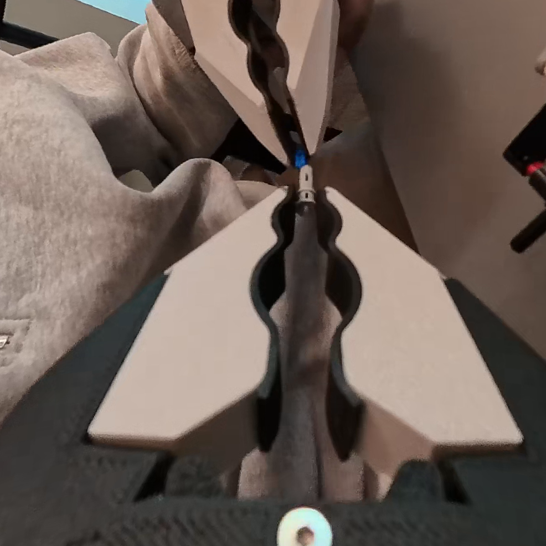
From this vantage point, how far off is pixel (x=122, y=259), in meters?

I'd say 0.238 meters.

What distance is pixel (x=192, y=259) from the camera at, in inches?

The depth is 4.0 inches.

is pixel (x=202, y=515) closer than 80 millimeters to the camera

yep

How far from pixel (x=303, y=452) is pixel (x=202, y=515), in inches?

Around 7.8 inches.

